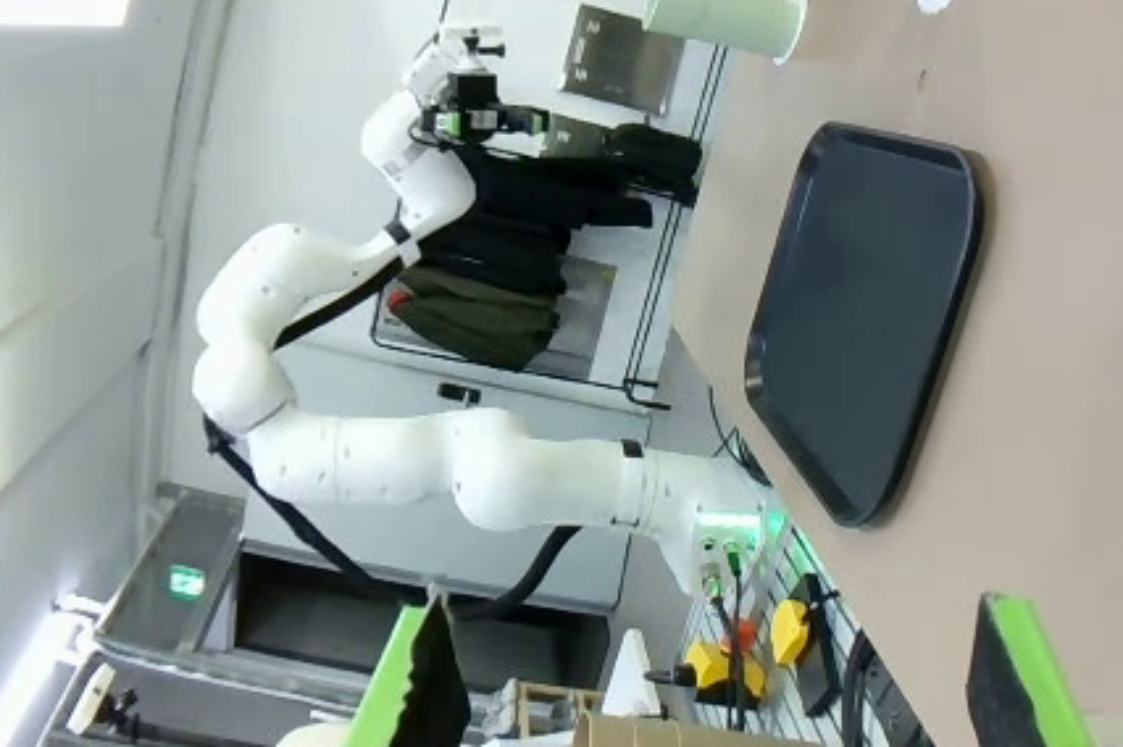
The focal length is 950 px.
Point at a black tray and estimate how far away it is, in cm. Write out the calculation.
Location: (877, 248)
Edge pixels: (809, 482), (908, 138)
Size in the image = √((908 - 809)² + (482 - 138)²) = 358 px
Physical size ≈ 26.6 cm
Distance from the camera = focal length · physical size / size in the image = 950 · 26.6 / 358 = 70.6 cm
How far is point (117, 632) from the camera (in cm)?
360.0
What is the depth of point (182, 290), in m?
4.236
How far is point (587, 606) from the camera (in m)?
5.092
